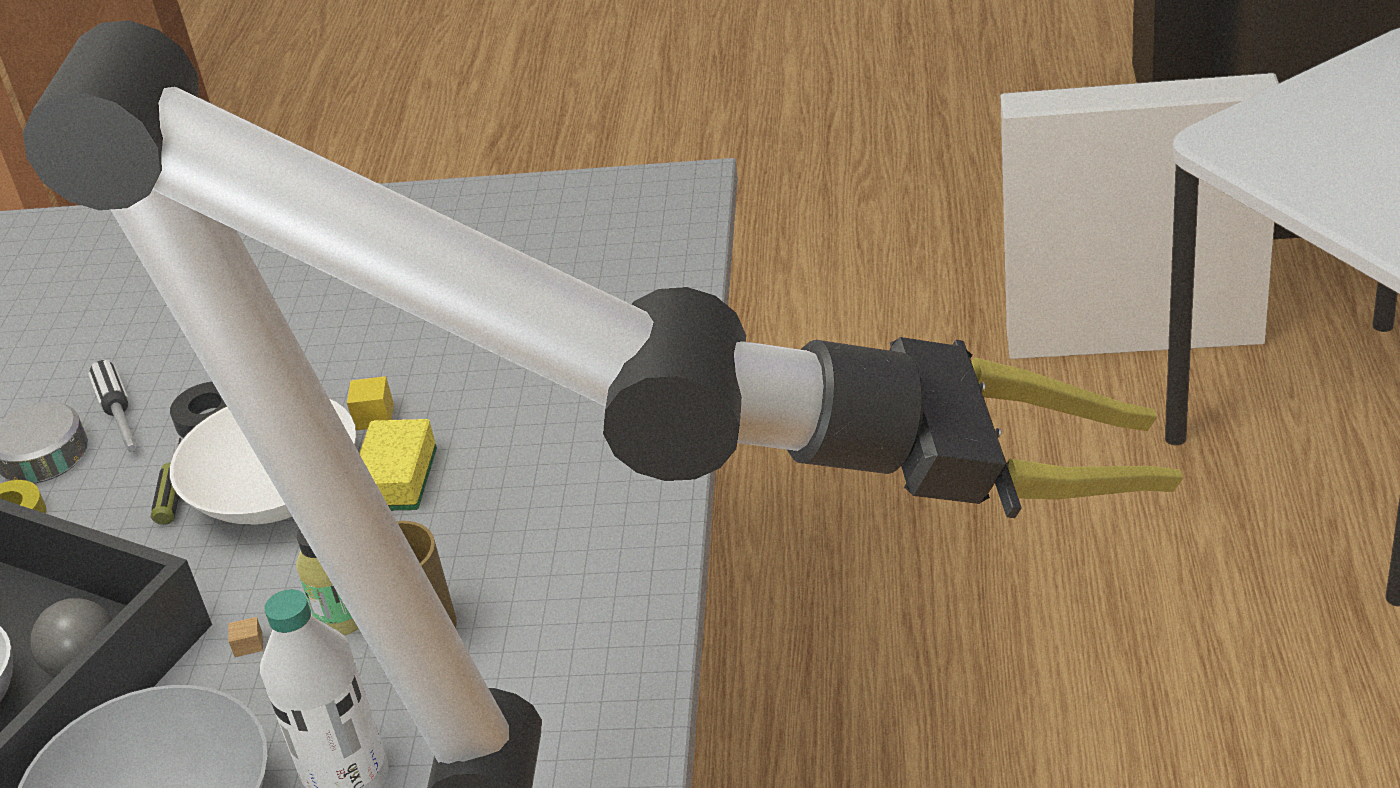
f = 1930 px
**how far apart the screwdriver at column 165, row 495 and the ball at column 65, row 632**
Best guess: 0.2 m.

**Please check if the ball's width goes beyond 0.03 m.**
yes

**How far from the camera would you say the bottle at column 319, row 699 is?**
Looks like 1.4 m.

